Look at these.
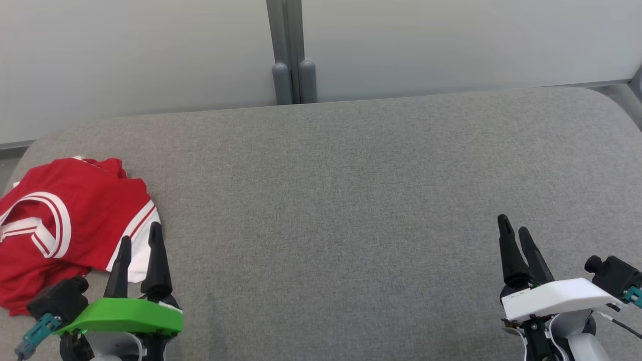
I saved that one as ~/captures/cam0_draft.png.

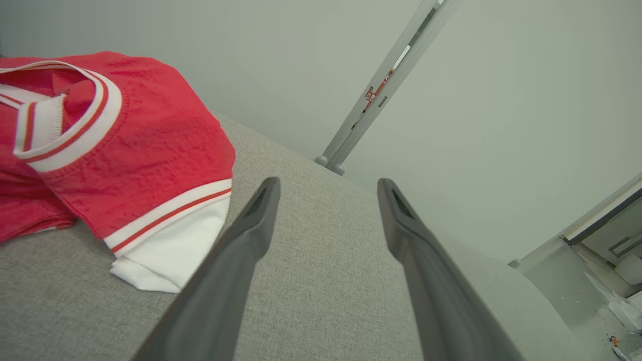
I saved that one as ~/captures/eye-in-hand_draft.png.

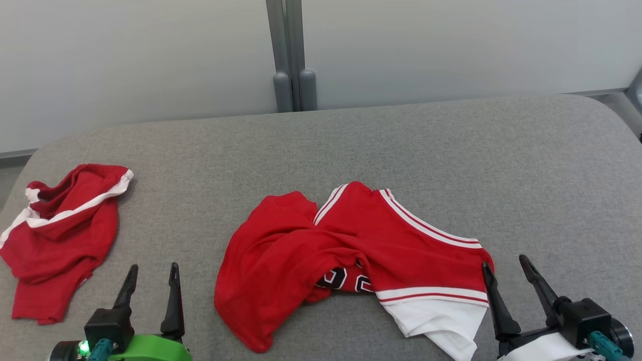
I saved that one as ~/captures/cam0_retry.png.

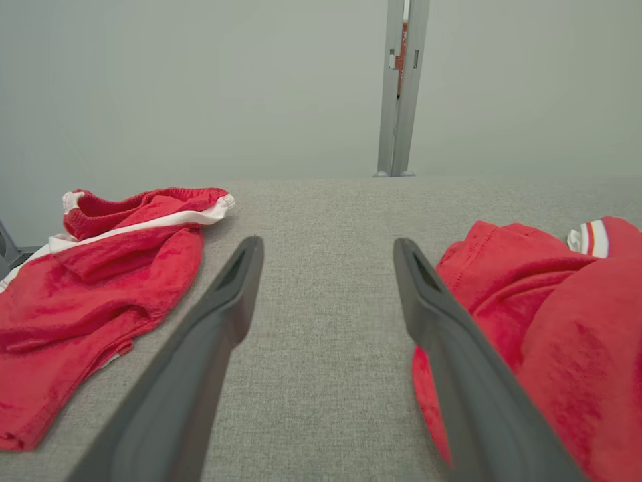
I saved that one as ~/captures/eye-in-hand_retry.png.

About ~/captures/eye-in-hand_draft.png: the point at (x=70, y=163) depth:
16 cm
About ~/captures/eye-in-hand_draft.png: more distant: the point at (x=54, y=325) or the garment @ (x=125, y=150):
the garment @ (x=125, y=150)
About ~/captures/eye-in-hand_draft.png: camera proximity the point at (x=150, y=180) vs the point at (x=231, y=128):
the point at (x=150, y=180)
